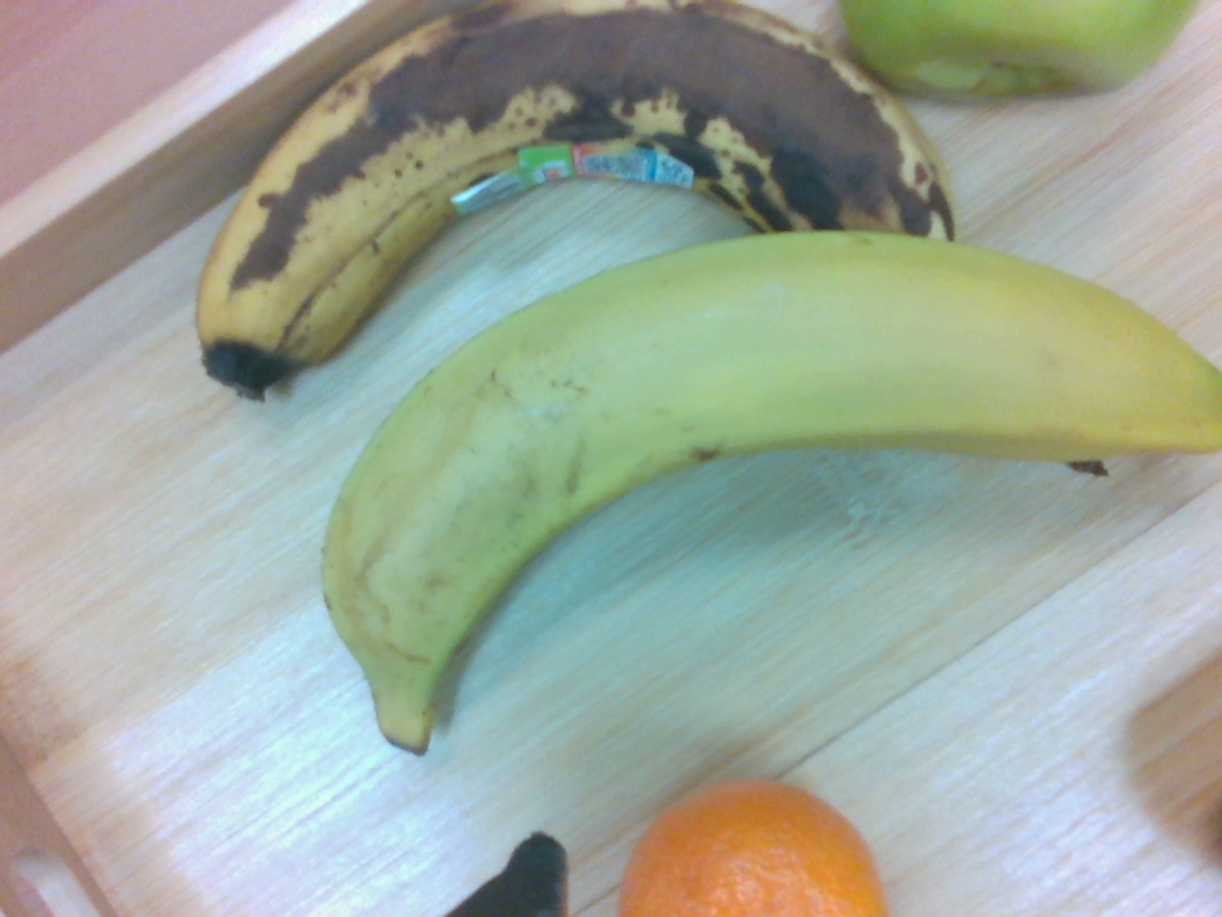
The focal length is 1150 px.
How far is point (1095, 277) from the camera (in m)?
0.251
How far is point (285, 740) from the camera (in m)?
0.242
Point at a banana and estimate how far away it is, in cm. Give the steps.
Position in the image: (778, 128)
Edge pixels: (218, 235), (877, 84)
Apparent size = sqrt((877 - 218)^2 + (235 - 84)^2) = 676 px
Physical size: about 13.1 cm
Distance from the camera = focal length * physical size / apparent size = 1150 * 13.1 / 676 = 22.3 cm
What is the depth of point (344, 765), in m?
0.242
